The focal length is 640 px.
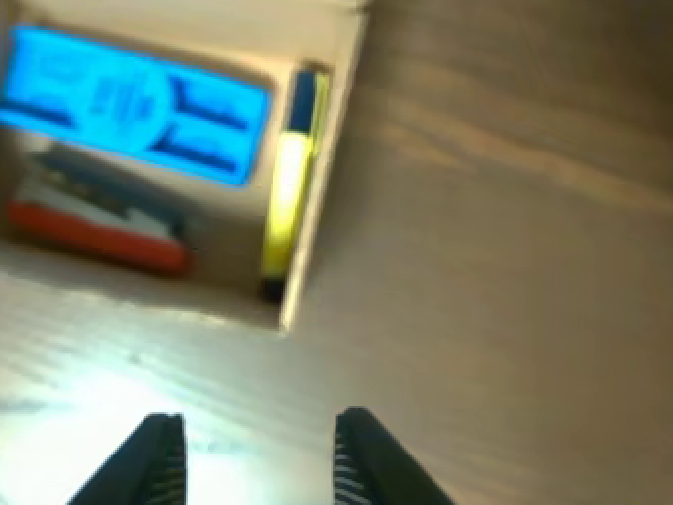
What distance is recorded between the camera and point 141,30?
0.337 m

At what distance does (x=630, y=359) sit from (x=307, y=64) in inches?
9.26

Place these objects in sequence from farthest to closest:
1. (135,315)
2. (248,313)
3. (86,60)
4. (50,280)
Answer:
1. (135,315)
2. (86,60)
3. (248,313)
4. (50,280)

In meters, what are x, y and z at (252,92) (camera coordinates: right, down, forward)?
(-0.044, -0.084, 0.329)

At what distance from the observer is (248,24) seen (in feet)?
0.986

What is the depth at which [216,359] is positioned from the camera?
355 mm

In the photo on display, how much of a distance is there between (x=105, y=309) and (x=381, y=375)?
6.18 inches

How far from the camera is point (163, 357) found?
13.90 inches

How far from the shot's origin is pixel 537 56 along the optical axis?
361mm

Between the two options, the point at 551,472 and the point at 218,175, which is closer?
the point at 218,175

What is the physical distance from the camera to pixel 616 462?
37.0 centimetres

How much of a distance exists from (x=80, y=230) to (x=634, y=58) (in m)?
0.313

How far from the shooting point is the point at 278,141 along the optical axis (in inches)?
13.74

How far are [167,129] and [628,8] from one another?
10.17 inches

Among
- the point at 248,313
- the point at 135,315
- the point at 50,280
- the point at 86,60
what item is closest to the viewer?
the point at 50,280

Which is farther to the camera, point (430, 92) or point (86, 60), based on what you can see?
point (430, 92)

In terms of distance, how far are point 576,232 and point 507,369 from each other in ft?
0.272

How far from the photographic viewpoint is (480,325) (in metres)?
0.364

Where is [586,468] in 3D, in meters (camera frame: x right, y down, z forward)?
(0.133, 0.115, 0.369)

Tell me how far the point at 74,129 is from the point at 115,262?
74 mm

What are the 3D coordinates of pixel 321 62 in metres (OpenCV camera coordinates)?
(-0.009, -0.101, 0.340)

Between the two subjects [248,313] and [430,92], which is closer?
[248,313]

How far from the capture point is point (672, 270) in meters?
0.369
